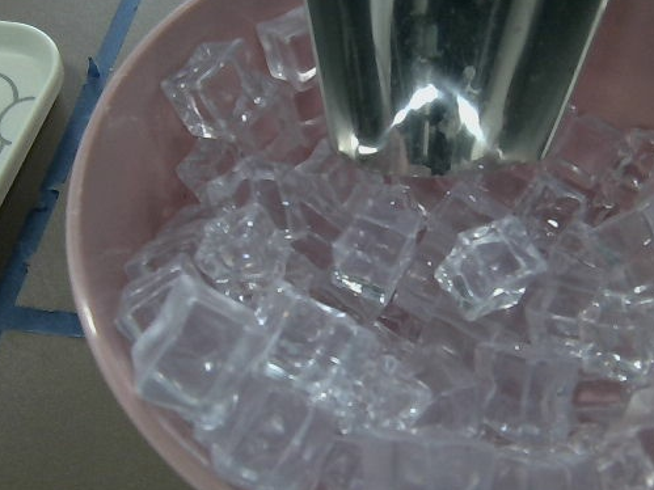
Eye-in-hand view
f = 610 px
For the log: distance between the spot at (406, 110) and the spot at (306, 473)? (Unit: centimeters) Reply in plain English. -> The 3D distance between the spot at (406, 110) and the spot at (306, 473) comes to 8.2 cm.
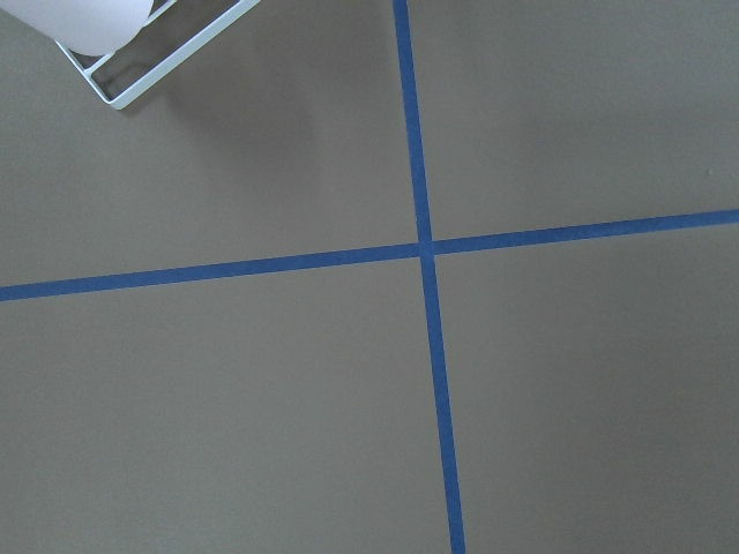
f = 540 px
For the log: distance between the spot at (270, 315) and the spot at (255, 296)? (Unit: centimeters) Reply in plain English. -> The 3D distance between the spot at (270, 315) and the spot at (255, 296) comes to 1.7 cm.
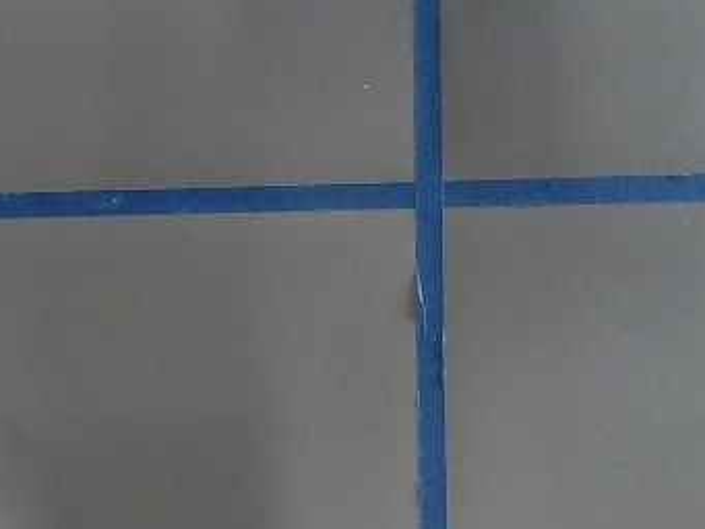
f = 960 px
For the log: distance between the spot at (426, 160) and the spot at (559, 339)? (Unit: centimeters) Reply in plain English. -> The 3D distance between the spot at (426, 160) and the spot at (559, 339) comes to 8.2 cm.
